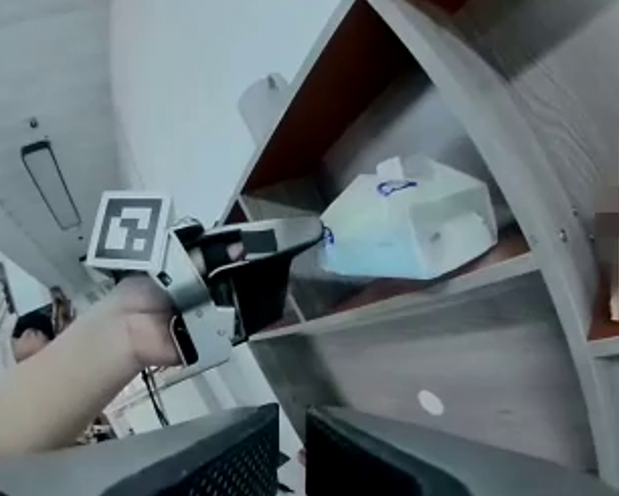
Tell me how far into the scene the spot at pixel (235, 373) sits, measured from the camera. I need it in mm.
Looks like 1476 mm.

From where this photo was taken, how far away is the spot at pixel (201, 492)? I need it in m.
Maybe 0.064 m.

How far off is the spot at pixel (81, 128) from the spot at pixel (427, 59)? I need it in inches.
Close to 104.7 in.

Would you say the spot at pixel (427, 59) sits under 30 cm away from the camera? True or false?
True.

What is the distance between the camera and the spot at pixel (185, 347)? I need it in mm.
224 mm or so.

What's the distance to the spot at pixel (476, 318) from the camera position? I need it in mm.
Looks like 347 mm.

